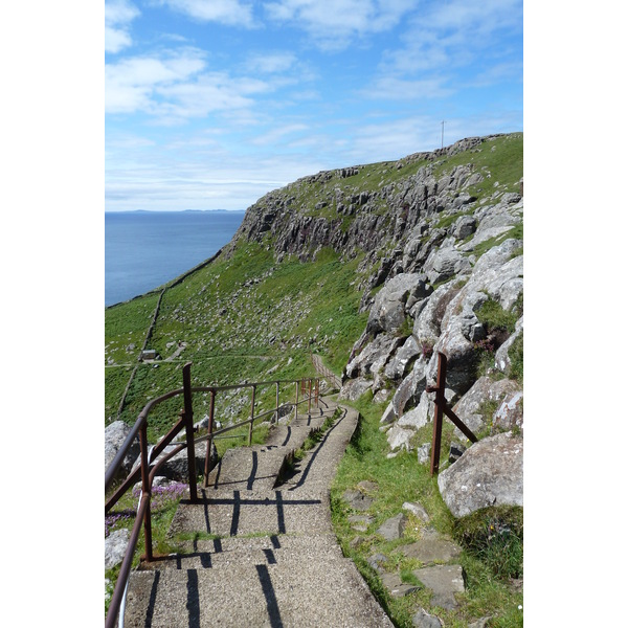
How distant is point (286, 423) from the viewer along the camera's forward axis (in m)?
14.1

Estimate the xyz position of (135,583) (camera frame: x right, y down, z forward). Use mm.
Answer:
(-1588, 2398, 4000)

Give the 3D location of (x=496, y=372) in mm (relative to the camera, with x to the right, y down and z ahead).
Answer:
(3462, 1101, 8523)

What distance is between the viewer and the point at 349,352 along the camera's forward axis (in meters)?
30.1

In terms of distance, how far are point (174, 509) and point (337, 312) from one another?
115 ft

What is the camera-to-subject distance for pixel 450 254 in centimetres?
2120

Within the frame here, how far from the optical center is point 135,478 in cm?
471

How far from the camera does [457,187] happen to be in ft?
175

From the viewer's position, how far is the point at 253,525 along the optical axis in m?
5.96

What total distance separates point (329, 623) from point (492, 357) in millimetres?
7016

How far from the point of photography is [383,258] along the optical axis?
1677 inches

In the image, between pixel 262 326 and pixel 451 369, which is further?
pixel 262 326

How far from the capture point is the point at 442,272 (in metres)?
20.3

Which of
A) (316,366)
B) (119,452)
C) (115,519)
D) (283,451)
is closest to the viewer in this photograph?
(119,452)

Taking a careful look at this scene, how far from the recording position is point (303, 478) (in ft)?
26.3

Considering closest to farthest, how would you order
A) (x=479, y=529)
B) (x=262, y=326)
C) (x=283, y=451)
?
(x=479, y=529) → (x=283, y=451) → (x=262, y=326)

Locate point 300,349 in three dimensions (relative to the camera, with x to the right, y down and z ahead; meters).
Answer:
(-1.12, 3.01, 38.56)

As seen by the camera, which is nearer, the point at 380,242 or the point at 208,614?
the point at 208,614

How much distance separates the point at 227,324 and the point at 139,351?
11411 millimetres

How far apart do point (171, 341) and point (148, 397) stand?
59.8 feet

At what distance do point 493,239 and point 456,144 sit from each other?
6839 centimetres

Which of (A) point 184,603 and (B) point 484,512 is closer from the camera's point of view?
(A) point 184,603

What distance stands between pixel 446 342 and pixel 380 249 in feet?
139
